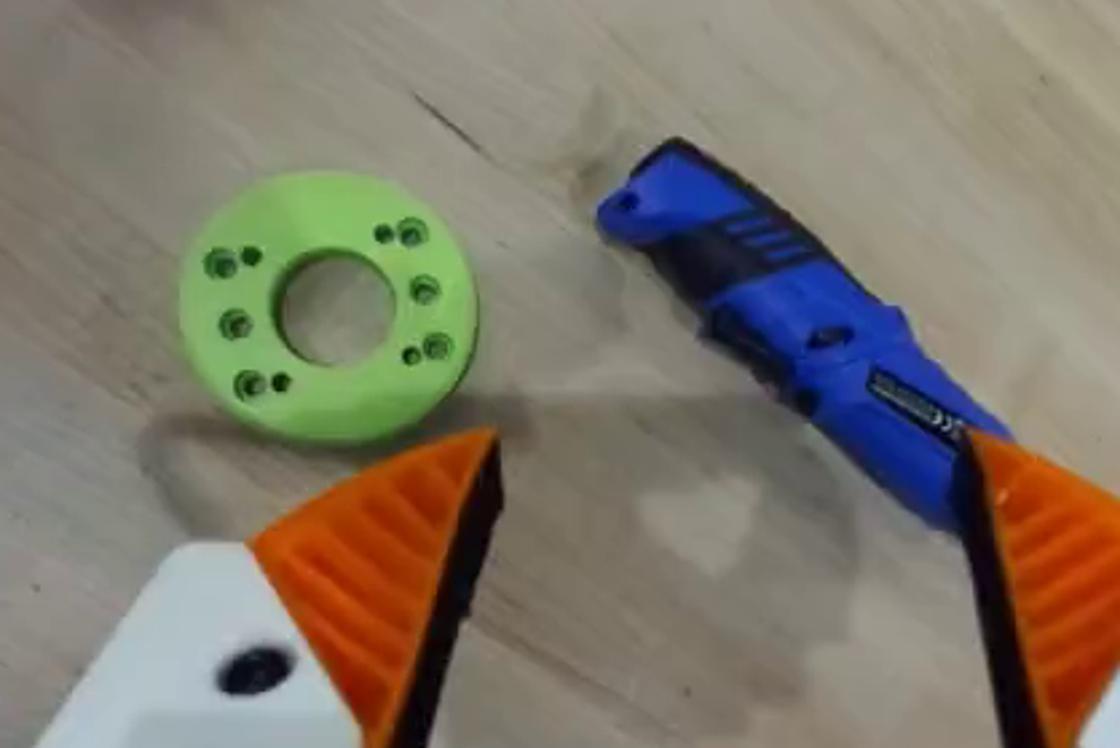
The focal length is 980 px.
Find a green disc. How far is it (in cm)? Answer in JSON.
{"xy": [330, 306], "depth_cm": 31.8}
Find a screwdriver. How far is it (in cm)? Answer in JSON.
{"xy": [807, 336], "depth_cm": 32.3}
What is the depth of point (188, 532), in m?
0.309
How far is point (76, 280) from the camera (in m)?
0.300
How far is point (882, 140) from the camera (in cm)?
38.3
